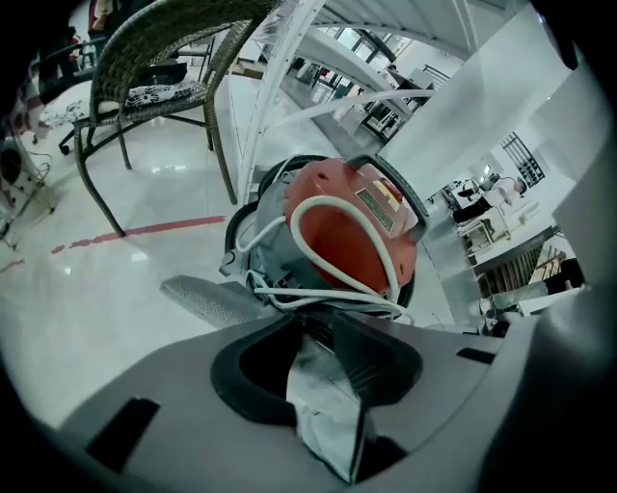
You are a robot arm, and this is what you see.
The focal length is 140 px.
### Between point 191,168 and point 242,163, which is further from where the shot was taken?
point 191,168

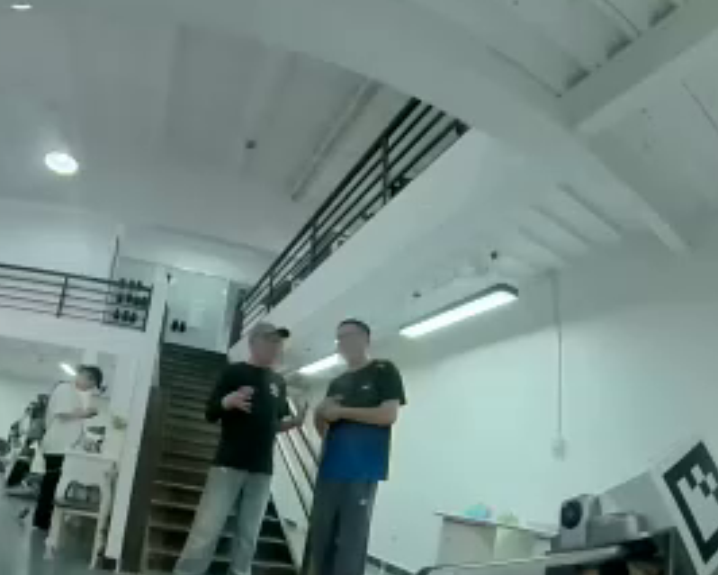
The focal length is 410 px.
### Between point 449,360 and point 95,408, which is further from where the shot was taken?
point 449,360

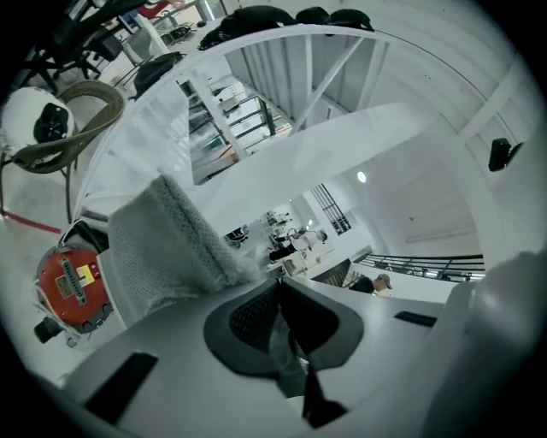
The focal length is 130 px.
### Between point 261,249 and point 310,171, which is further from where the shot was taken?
point 261,249

